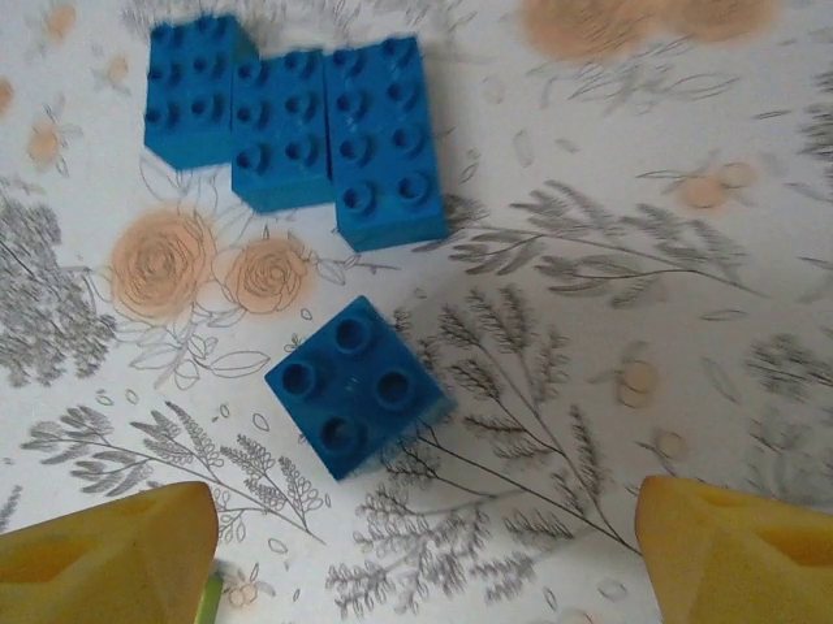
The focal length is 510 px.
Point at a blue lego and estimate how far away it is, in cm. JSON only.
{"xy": [279, 120], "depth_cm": 16.0}
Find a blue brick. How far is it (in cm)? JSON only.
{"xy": [354, 389], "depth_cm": 11.7}
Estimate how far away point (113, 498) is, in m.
0.162
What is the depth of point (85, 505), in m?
0.163
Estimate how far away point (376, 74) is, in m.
0.159
